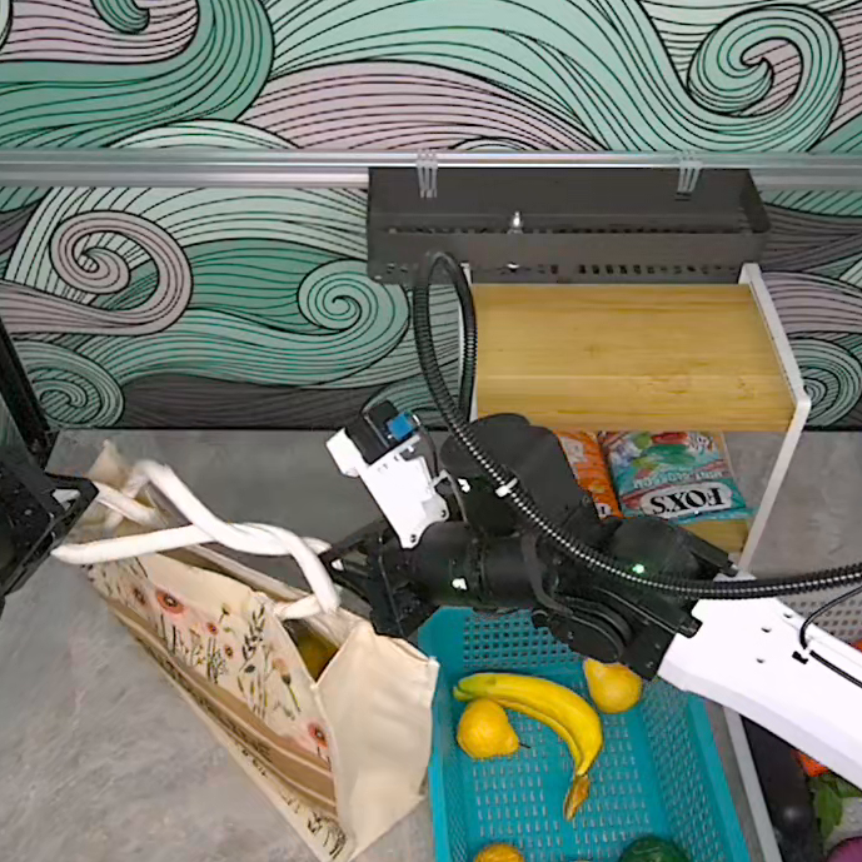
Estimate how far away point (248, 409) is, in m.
1.240
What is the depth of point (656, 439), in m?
0.961
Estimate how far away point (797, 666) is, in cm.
47.0
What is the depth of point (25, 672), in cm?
99.2
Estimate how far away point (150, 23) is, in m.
0.875
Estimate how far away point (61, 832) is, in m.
0.889
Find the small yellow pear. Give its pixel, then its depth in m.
(484, 727), 0.909 m
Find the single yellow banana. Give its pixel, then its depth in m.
(552, 704), 0.913 m
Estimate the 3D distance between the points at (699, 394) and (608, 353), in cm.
9.1
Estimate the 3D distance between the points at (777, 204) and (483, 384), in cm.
46.4
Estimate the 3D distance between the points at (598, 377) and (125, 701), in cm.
60.8
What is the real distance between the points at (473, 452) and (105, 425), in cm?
91.1
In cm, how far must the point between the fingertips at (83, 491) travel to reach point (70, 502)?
3.6
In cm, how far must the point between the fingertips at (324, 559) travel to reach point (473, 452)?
22.7
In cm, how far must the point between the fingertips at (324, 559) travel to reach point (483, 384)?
23.6
